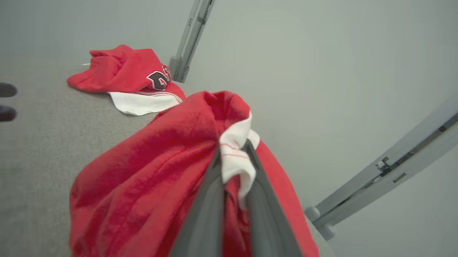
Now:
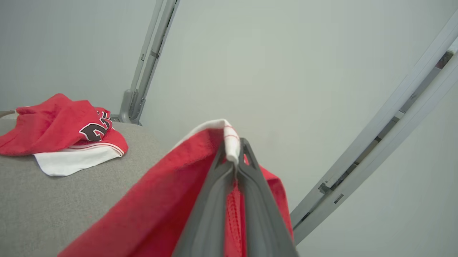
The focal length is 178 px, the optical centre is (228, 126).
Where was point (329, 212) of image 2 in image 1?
[384, 192]
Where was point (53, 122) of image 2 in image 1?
[123, 65]
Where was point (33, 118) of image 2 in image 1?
[106, 60]
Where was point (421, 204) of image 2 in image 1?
out of view
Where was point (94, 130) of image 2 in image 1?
[159, 79]
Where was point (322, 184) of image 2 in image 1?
[383, 160]
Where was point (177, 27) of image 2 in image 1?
out of view
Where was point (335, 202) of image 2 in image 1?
[394, 181]
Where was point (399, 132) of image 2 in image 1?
out of view
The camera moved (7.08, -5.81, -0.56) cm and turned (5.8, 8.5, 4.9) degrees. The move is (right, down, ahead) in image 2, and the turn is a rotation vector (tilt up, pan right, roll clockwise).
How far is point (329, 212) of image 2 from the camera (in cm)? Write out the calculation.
In image 1: (384, 192)
Lens distortion: too large to triangulate
Depth ~ 50.0 cm
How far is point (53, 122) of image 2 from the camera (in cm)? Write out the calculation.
In image 1: (123, 65)
Lens distortion: too large to triangulate
Depth ~ 33.8 cm
